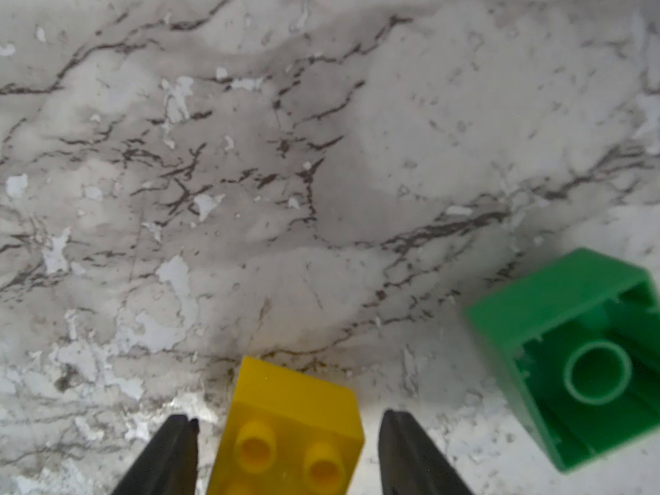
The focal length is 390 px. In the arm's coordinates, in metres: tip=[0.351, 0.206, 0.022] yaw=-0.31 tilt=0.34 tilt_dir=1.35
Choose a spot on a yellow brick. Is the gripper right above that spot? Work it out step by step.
Yellow brick: pixel (284, 471)
Where the gripper would land: (280, 440)
Error right in the image ≈ 0.001 m
Error up in the image ≈ -0.004 m
Image right, in the arm's axes = (cos(yaw), sin(yaw)) = (cos(-0.31), sin(-0.31)) = (0.952, -0.305)
Image up, in the arm's axes = (-sin(yaw), cos(yaw)) = (0.305, 0.952)
Move = error right · image right + error up · image up = 0.001 · (0.952, -0.305) + (-0.004) · (0.305, 0.952) = (0.000, -0.004) m
Target = tip + move = (0.351, 0.206) + (0.000, -0.004) = (0.351, 0.202) m
Length of the move = √(0.000² + (-0.004)²) = 0.004 m
Lined up (within 0.02 m)? 0.004 < 0.02, so yes
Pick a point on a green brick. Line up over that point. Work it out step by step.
Green brick: pixel (583, 361)
Where the gripper would land: (280, 440)
Error right in the image ≈ 0.068 m
Error up in the image ≈ 0.022 m
Image right, in the arm's axes = (cos(yaw), sin(yaw)) = (cos(-0.31), sin(-0.31)) = (0.952, -0.305)
Image up, in the arm's axes = (-sin(yaw), cos(yaw)) = (0.305, 0.952)
Move = error right · image right + error up · image up = 0.068 · (0.952, -0.305) + 0.022 · (0.305, 0.952) = (0.071, 0.000) m
Target = tip + move = (0.351, 0.206) + (0.071, 0.000) = (0.422, 0.206) m
Length of the move = √(0.071² + 0.000²) = 0.071 m
Lined up to begin with (within 0.02 m)? 0.071 ≥ 0.02, so no
